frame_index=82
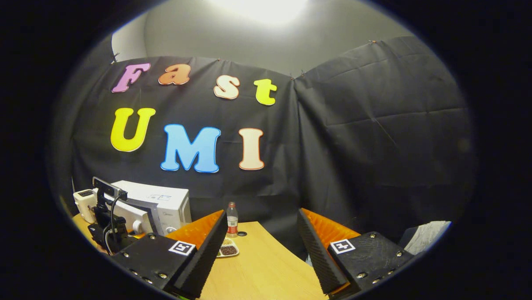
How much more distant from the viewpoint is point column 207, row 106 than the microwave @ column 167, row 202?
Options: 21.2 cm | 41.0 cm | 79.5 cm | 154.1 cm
41.0 cm
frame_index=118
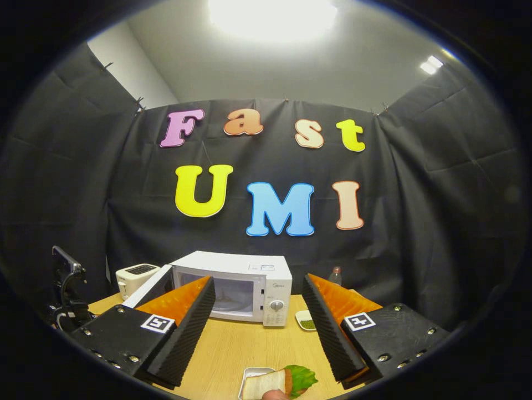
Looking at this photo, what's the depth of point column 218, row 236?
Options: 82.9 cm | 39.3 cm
82.9 cm
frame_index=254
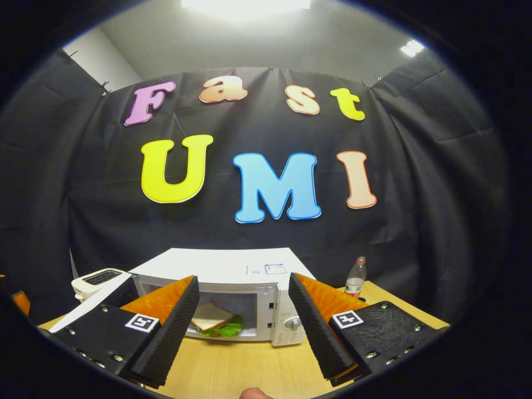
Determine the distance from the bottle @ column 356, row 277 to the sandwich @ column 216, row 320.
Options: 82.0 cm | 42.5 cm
42.5 cm
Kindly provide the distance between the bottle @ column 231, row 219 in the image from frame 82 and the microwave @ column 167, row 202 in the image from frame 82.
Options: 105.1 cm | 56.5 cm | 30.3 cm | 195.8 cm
30.3 cm
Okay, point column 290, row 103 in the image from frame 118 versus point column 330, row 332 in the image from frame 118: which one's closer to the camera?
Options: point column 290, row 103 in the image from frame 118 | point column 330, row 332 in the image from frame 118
point column 330, row 332 in the image from frame 118
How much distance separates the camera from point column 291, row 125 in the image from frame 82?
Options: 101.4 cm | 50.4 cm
101.4 cm
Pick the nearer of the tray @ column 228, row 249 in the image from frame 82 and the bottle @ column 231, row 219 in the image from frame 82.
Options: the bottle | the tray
the tray
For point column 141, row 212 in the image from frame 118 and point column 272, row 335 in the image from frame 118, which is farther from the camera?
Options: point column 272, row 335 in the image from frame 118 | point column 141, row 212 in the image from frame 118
point column 141, row 212 in the image from frame 118
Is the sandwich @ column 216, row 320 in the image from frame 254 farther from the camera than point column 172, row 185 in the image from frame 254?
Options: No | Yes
No
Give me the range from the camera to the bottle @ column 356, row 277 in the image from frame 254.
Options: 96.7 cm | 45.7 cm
45.7 cm
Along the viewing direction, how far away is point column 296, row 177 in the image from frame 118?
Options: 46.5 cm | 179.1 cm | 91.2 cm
91.2 cm
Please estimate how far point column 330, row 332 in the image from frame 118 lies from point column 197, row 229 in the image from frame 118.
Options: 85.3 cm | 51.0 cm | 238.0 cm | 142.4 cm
85.3 cm
